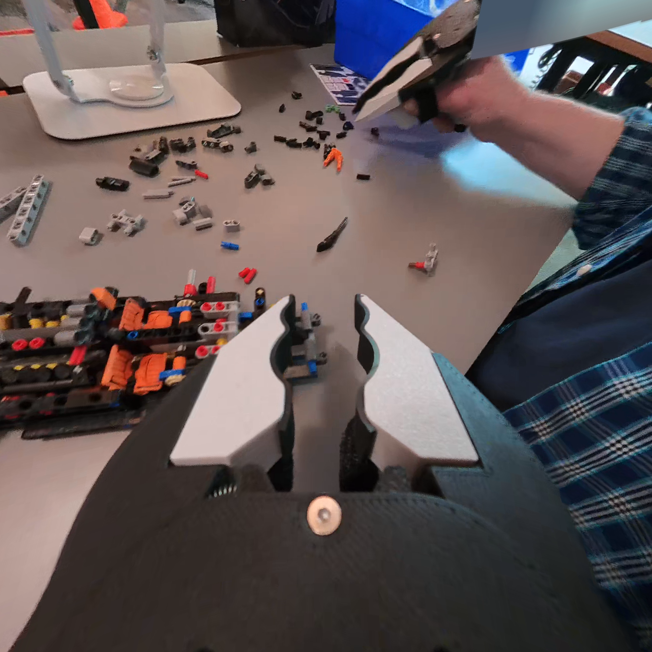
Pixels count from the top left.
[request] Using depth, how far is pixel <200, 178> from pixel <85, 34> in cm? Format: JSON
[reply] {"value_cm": 41.2}
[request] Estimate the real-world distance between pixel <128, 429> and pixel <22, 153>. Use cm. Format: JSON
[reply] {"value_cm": 32.3}
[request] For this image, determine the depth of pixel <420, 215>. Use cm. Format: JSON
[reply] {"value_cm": 32.0}
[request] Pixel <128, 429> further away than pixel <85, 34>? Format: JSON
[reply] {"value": false}
